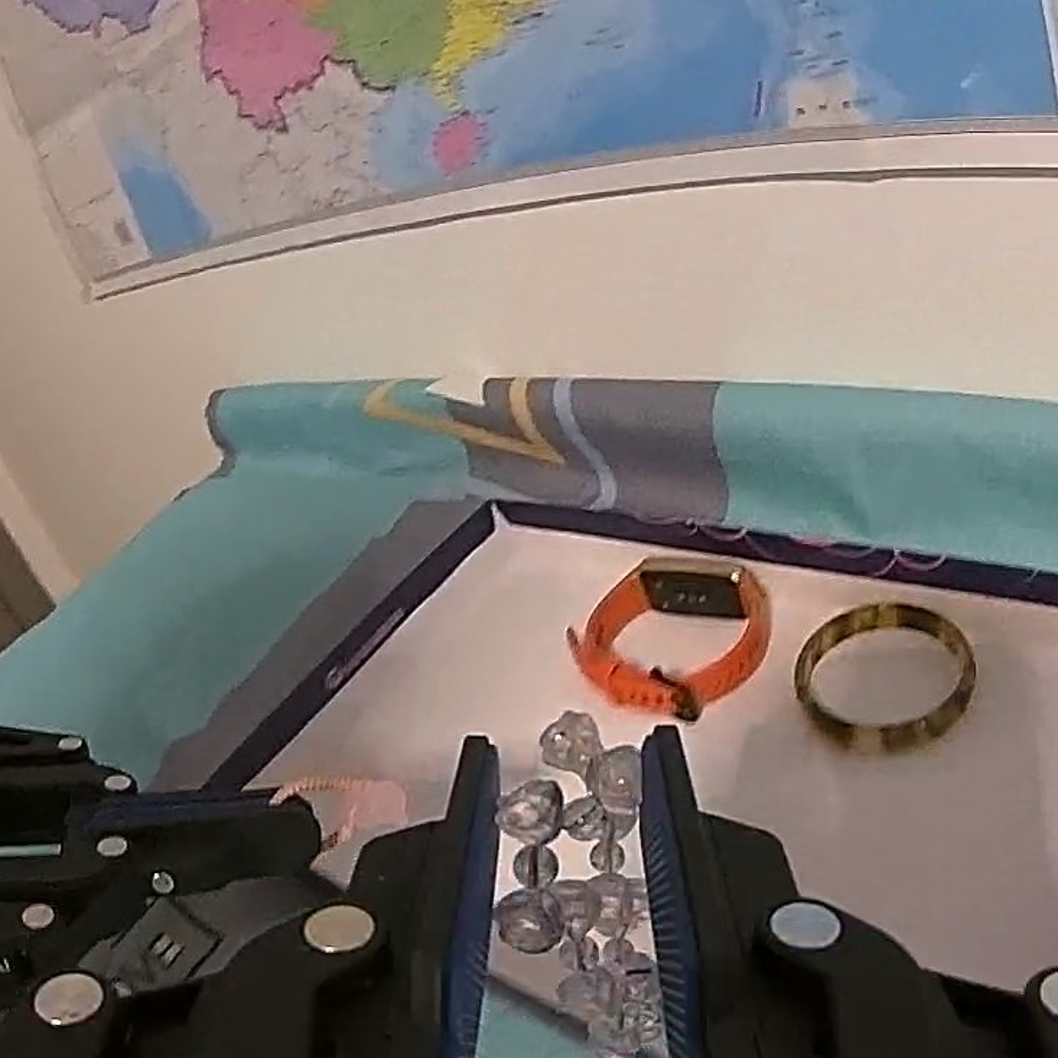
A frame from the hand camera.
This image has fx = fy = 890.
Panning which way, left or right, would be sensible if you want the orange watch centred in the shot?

Right.

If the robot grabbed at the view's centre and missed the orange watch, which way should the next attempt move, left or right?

Right.

